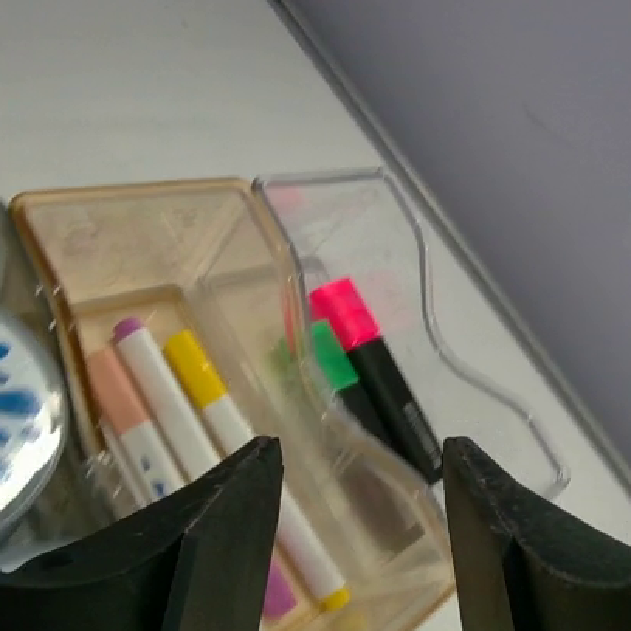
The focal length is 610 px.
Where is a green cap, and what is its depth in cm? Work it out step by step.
Location: (340, 368)
Edge pixels: (314, 323), (346, 387)
Span in the image = sqrt((346 - 314)^2 + (387 - 323)^2) = 72 px
Actual span: about 3.2 cm
Distance = focal length * actual span / span in the image = 610 * 3.2 / 72 = 27.1 cm
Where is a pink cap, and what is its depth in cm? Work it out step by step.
Location: (337, 303)
Edge pixels: (325, 286), (357, 344)
Span in the image = sqrt((357 - 325)^2 + (344 - 286)^2) = 66 px
Actual span: about 3.2 cm
Distance = focal length * actual span / span in the image = 610 * 3.2 / 66 = 29.6 cm
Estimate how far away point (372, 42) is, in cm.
42.6
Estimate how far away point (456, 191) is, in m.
0.438
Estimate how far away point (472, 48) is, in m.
0.390
